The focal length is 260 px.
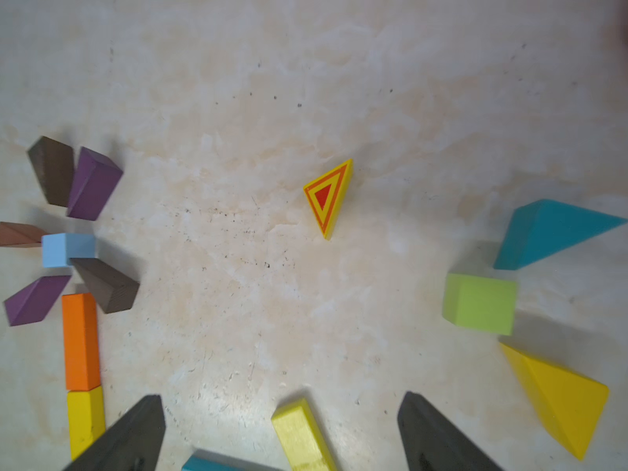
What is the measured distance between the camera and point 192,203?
238 mm

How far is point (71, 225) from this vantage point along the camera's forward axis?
26.1 cm

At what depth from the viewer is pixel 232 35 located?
0.798ft

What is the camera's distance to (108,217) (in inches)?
9.98

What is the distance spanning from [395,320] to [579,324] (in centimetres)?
10.9

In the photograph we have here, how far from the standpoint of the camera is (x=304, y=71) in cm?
22.9

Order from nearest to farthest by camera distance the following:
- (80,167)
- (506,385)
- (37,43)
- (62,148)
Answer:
(506,385) < (80,167) < (62,148) < (37,43)

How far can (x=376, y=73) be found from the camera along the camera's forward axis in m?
0.219

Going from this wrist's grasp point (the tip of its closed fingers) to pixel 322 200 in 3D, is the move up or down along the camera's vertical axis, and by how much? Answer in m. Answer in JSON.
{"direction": "up", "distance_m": 0.077}

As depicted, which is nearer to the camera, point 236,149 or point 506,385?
point 506,385

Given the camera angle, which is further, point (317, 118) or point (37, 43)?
point (37, 43)

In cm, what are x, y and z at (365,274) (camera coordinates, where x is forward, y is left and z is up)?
(20.9, -3.8, -2.9)

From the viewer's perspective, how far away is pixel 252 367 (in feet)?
0.714

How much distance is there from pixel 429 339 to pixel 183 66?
0.310 metres

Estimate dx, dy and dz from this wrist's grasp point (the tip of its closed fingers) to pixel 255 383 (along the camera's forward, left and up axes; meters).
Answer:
(0.124, 0.040, -0.063)

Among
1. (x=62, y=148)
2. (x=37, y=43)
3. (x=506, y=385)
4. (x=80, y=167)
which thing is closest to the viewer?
(x=506, y=385)

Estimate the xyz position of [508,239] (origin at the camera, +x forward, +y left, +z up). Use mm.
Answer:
(191, -126, -3)

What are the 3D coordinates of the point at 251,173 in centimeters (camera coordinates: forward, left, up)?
(23.1, 5.7, 5.0)

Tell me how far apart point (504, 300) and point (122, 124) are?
0.353 m

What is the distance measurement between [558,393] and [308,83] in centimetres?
25.4

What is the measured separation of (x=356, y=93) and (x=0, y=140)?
0.423 meters

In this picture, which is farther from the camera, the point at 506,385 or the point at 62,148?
the point at 62,148

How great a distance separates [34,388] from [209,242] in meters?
0.271

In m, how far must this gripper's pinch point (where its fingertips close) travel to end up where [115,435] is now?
0.052

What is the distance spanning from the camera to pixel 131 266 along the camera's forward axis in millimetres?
244

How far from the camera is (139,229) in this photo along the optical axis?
24.6 cm

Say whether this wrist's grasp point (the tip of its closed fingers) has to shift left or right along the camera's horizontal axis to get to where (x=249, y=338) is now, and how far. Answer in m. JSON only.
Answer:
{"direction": "left", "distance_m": 0.046}
